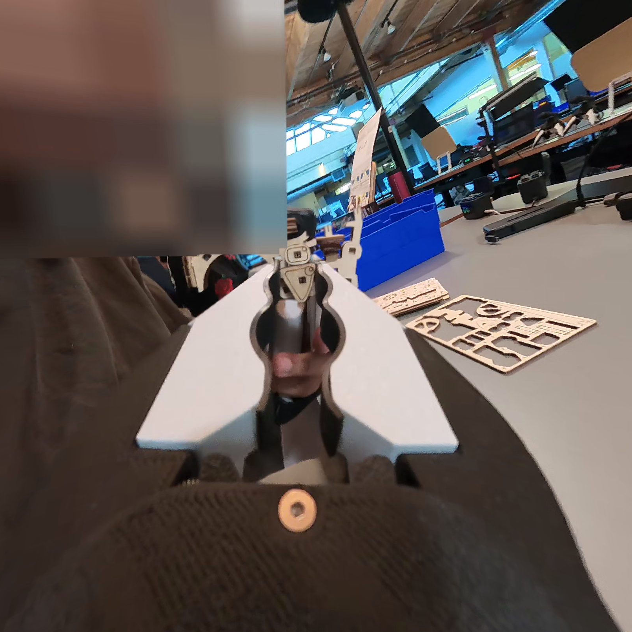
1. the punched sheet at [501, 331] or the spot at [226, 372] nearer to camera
That's the spot at [226, 372].
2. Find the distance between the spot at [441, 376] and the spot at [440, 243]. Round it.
0.65 m
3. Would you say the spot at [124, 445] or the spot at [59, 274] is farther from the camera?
That would be the spot at [59, 274].
